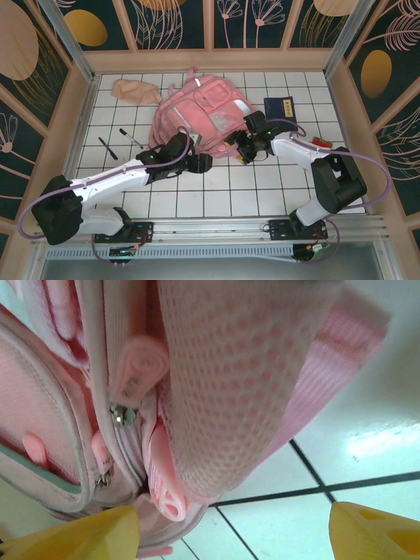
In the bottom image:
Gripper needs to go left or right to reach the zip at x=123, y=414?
left
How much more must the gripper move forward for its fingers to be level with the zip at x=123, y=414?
approx. 30 millimetres
